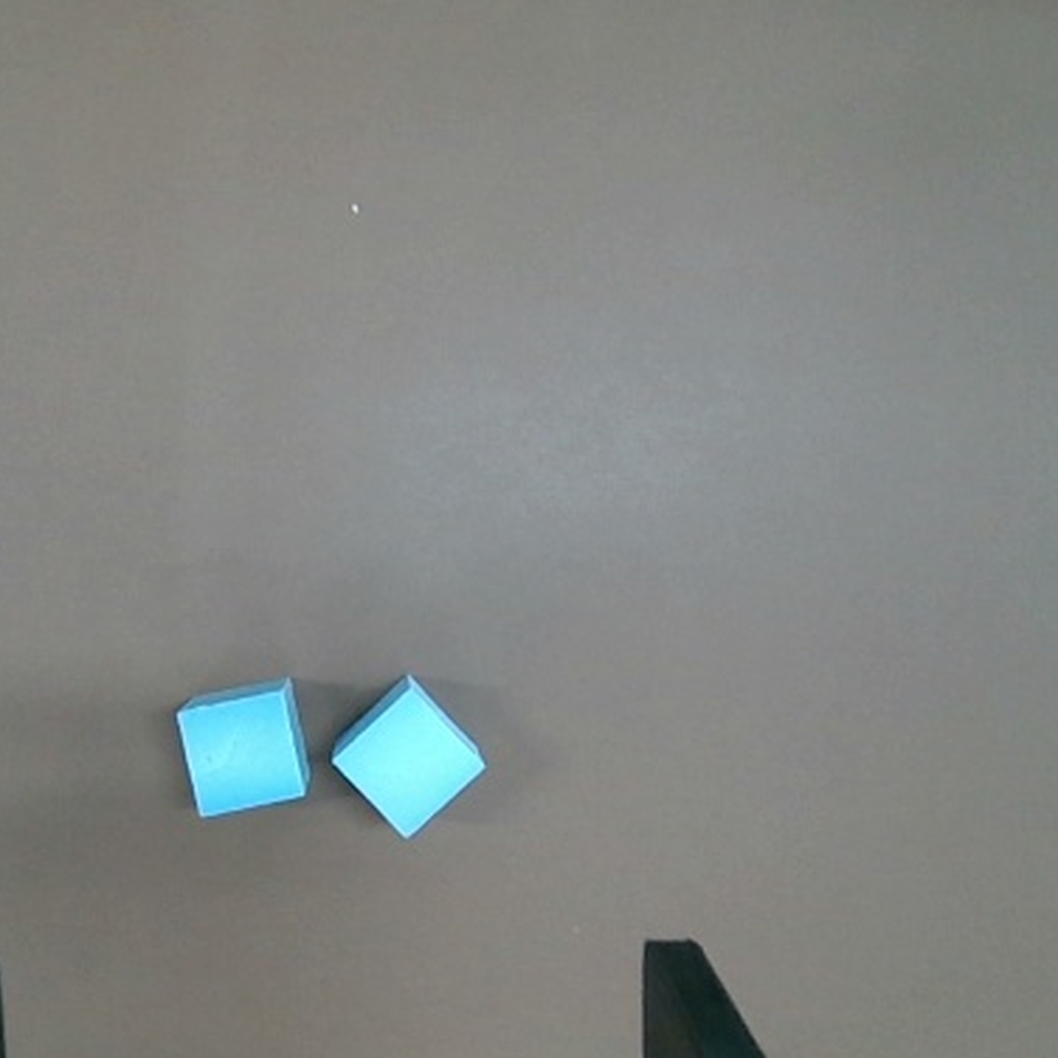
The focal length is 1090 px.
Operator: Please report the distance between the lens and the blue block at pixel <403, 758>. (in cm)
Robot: 60.3
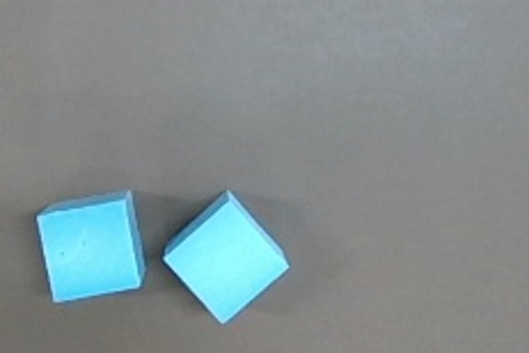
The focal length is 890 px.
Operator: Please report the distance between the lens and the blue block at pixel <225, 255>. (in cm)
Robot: 59.9
